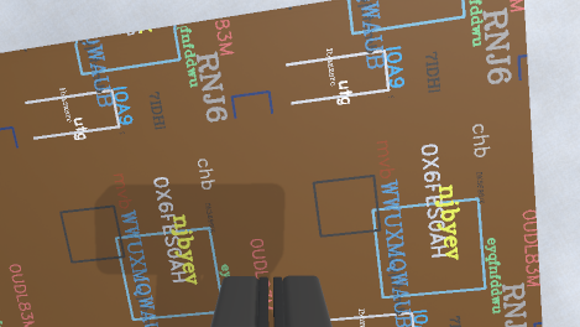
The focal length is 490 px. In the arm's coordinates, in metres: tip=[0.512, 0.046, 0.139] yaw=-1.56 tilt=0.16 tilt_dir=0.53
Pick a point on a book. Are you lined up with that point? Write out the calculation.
Book: pixel (236, 177)
Spot straight below the gripper: (285, 192)
Error right in the picture ≈ -0.018 m
Error up in the picture ≈ 0.005 m
Picture right, in the arm's axes = (cos(yaw), sin(yaw)) = (cos(-1.56), sin(-1.56)) = (0.011, -1.000)
Picture up, in the arm's axes = (-sin(yaw), cos(yaw)) = (1.000, 0.011)
Move = error right × picture right + error up × picture up = -0.018 × (0.011, -1.000) + 0.005 × (1.000, 0.011) = (0.005, 0.018) m
New position = tip + move = (0.512, 0.046) + (0.005, 0.018) = (0.517, 0.064) m
Distance to move = √(0.005² + 0.018²) = 0.019 m
Lined up (within 0.02 m)? 0.019 < 0.02, so yes
